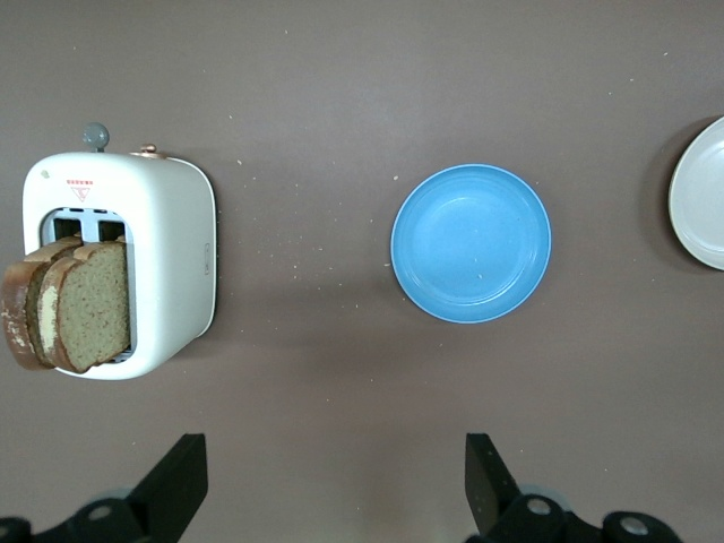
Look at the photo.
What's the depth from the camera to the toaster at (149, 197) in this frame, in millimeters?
407mm
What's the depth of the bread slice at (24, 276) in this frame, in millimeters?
349mm
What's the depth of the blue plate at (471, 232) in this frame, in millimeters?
556mm
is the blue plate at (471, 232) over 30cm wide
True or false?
False
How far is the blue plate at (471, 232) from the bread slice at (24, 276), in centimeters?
46.1cm
